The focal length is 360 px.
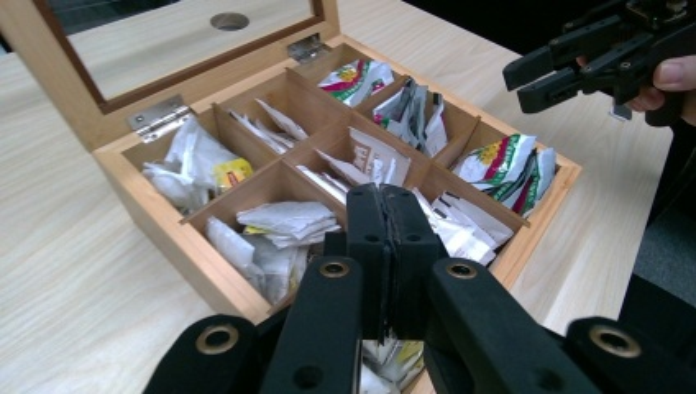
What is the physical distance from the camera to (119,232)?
0.261m

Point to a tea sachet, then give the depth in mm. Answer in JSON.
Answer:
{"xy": [393, 358], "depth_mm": 181}

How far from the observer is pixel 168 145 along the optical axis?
0.231m

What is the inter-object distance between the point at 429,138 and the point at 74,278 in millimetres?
266

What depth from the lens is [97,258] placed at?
9.75 inches

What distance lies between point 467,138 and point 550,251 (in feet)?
0.391

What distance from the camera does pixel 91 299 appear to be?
0.756ft

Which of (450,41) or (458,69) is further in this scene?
(450,41)

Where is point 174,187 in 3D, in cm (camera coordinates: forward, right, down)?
(20.3, -9.9, -0.5)

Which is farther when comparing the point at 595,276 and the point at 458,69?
the point at 458,69

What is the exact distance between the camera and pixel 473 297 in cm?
6.4

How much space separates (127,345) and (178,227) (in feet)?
0.307

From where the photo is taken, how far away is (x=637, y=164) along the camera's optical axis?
1.227 ft

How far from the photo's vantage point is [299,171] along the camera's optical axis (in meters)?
0.220

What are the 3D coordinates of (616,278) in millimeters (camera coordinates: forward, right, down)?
(285, 216, 65)

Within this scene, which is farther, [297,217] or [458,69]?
[458,69]

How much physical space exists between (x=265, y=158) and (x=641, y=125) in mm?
446

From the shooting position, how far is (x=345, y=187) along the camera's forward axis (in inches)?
9.37
